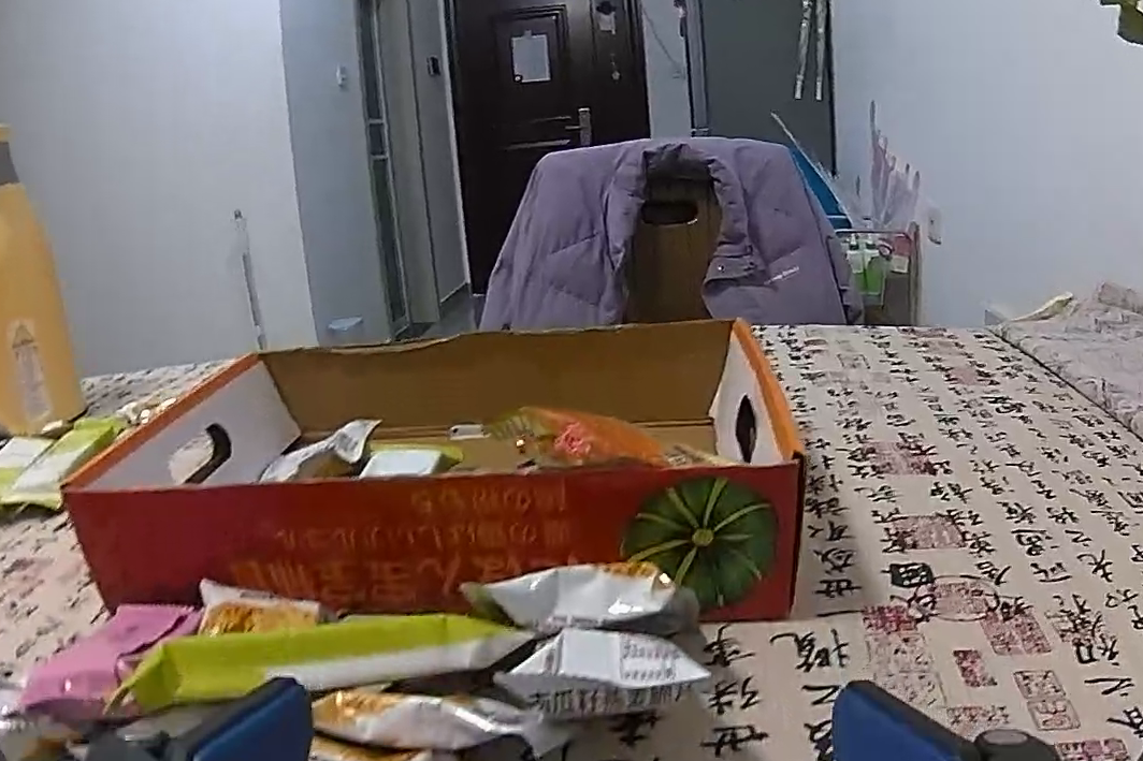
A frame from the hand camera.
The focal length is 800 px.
Q1. Asked to hand over the left-hand one of the two as seen in the picture, which would you give, the white packet at [575, 674] or the pink packet at [74, 685]?
(1) the white packet (2) the pink packet
A1. (2)

Q2. If the orange cardboard box at [348, 544] had to be moved to sit on the centre marker, should it go right or left?
(1) left (2) right
A2. (2)

Q3. Suppose a half-photo thumbnail must exclude the part of the orange cardboard box at [348, 544]. Which half, left or right, should it show?
(1) right (2) left
A3. (1)

Q4. Which side of the pink packet at [74, 685], right or left from the camera's view, can a gripper come in from sideways with no risk of bumping the white packet at [575, 674]?
(1) right (2) left
A4. (2)

